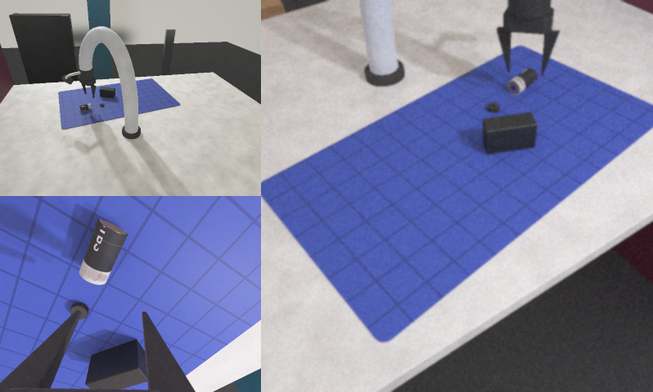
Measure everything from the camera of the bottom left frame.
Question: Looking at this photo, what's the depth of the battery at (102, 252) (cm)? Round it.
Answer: 16 centimetres

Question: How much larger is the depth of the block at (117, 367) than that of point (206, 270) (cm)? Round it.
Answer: 3 centimetres

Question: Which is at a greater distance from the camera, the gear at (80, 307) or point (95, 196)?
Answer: The gear at (80, 307)

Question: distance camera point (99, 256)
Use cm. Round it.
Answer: 16 centimetres

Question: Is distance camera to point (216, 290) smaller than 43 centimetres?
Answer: Yes

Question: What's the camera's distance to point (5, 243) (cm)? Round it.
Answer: 19 centimetres

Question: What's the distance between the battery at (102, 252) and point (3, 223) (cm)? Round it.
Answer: 12 centimetres

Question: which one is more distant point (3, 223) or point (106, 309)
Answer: Point (106, 309)

